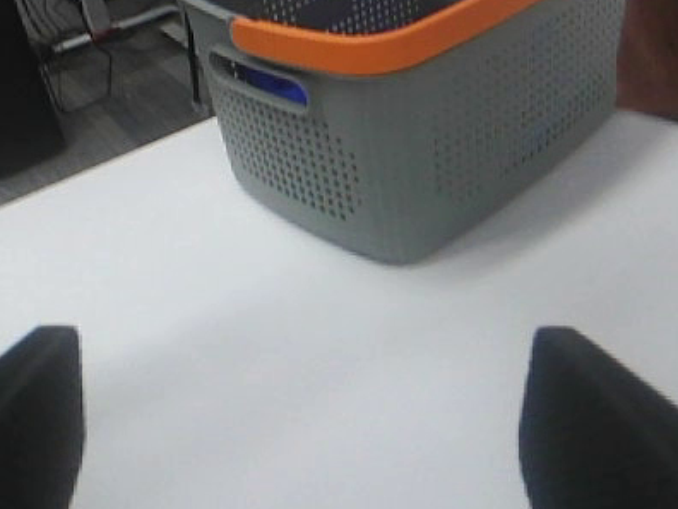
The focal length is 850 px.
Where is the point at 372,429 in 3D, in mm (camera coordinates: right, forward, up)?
(19, 524, -102)

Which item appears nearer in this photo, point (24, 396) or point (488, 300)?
point (24, 396)

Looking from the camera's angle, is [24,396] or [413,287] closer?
[24,396]

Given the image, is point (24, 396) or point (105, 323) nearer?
point (24, 396)

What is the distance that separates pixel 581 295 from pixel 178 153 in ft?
1.253

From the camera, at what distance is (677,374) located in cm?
52.3

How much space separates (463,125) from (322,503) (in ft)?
0.862

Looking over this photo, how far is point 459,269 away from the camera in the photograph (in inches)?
24.51

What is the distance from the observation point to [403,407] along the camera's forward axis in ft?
1.750

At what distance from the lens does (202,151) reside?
0.774 meters

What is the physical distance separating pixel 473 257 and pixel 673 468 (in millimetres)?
548

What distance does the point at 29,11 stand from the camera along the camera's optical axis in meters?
2.571

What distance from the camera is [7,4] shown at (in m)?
1.802

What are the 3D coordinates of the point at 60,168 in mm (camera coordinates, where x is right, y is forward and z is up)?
(-664, 2013, 203)

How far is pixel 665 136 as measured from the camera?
2.325ft

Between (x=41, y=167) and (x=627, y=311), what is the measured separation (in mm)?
1733

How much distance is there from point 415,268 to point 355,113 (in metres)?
0.136

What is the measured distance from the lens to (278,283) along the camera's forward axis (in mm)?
628

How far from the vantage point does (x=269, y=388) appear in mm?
553

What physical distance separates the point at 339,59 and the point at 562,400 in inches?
17.13

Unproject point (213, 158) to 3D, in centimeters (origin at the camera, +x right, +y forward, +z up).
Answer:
(-11.3, 76.2, 8.6)
